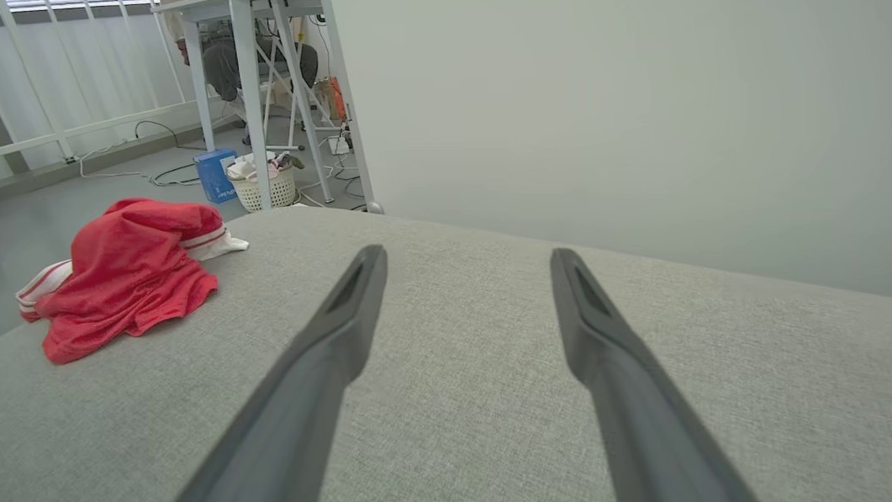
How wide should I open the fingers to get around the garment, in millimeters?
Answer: 108 millimeters.
